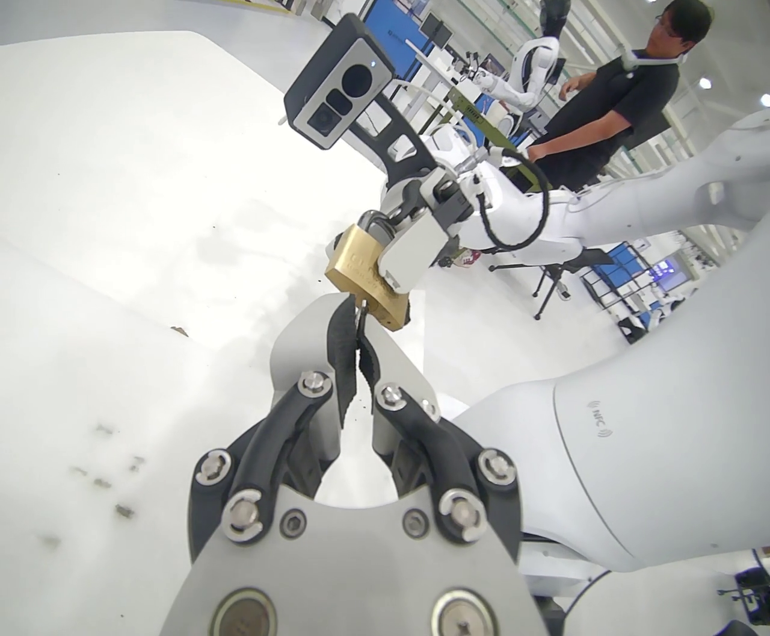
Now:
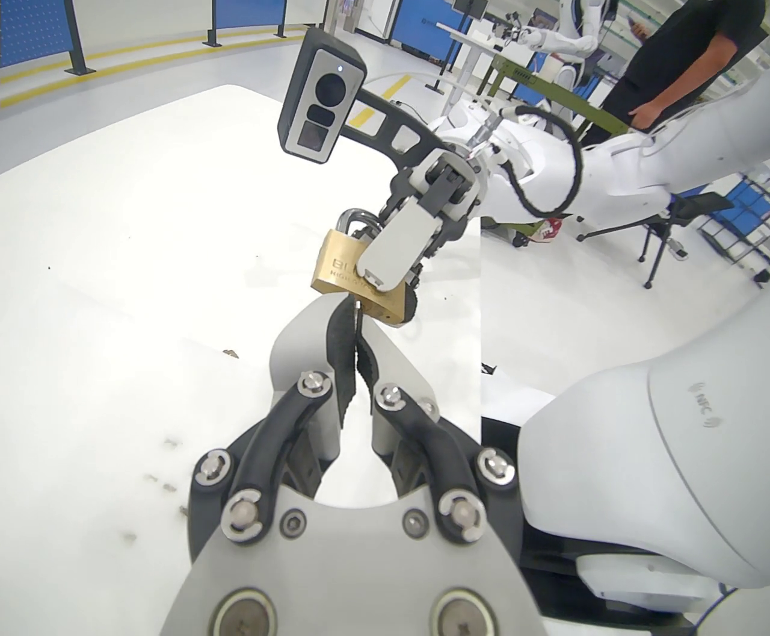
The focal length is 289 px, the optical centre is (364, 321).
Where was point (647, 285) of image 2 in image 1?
[537, 317]
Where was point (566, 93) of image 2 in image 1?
[502, 138]
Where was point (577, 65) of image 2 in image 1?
[516, 116]
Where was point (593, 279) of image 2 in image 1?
[497, 305]
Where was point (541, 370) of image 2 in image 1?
[449, 379]
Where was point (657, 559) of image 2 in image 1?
[552, 546]
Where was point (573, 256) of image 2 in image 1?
[484, 283]
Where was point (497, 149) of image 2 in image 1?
[477, 180]
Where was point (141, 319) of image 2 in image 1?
[68, 277]
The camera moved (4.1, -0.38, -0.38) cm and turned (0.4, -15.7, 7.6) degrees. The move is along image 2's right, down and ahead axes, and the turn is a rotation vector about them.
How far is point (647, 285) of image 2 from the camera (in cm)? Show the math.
In image 1: (537, 317)
Lens distortion: too large to triangulate
Depth by eye ~ 235.7 cm
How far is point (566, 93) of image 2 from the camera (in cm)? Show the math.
In image 1: (502, 138)
Lens distortion: too large to triangulate
Depth by eye ~ 120.3 cm
